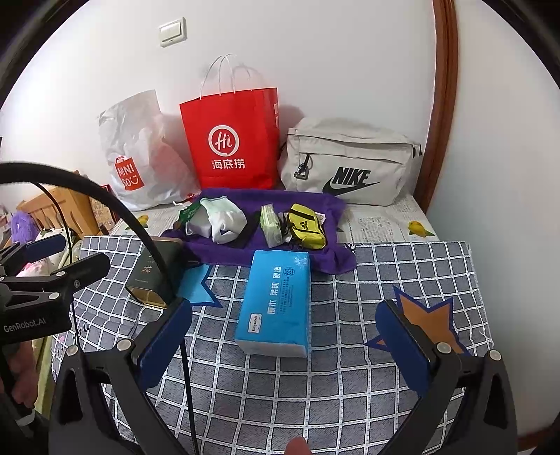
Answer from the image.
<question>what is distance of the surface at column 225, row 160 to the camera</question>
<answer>About 51.6 cm.</answer>
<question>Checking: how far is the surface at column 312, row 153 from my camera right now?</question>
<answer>About 47.5 cm.</answer>
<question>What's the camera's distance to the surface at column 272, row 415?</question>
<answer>The depth is 20.4 cm.</answer>
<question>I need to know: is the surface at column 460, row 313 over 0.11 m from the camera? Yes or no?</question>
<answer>yes</answer>
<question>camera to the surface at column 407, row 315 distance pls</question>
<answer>Close to 29.4 cm.</answer>
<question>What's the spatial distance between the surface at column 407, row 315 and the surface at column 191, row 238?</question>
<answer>Approximately 44.8 cm.</answer>
